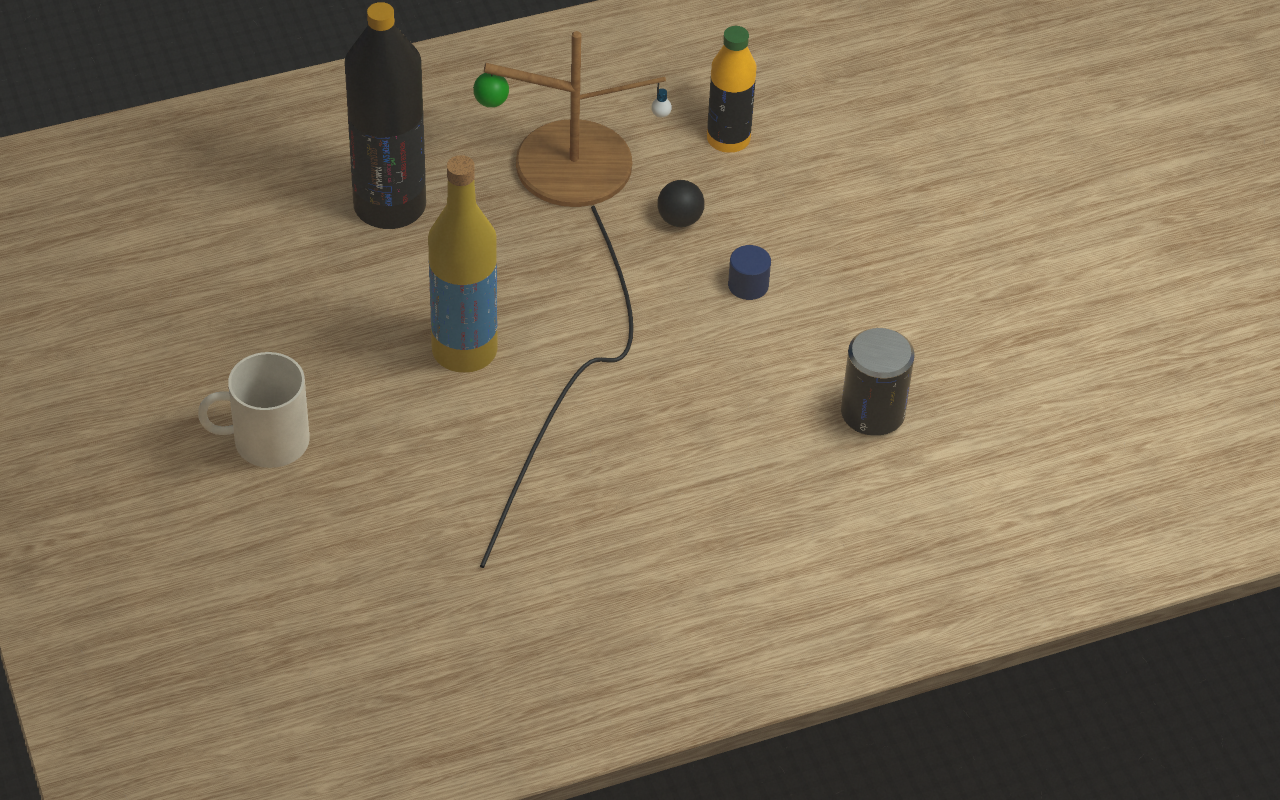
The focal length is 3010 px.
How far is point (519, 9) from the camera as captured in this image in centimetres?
504.9

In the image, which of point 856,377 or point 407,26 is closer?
point 856,377

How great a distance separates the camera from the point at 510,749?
10.254 feet

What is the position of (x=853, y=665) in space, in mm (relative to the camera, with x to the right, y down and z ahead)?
(228, 283, 3207)

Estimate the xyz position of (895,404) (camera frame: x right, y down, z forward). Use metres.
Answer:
(0.287, 0.005, 3.372)

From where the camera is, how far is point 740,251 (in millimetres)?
3526

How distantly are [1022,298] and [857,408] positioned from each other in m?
0.300

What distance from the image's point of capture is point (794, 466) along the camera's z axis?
11.088ft

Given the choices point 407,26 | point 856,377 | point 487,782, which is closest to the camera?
point 487,782

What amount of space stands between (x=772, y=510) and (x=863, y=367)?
0.617ft

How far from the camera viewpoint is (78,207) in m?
3.602

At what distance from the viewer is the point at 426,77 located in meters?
3.763

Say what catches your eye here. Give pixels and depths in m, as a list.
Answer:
- bulb (661, 104): 3.581 m
- bottle (385, 123): 3.459 m

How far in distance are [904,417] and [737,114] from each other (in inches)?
18.41

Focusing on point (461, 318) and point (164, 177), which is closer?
point (461, 318)

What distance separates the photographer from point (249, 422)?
3301 mm

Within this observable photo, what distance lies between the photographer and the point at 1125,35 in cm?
385.2

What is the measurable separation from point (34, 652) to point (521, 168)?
87.3cm
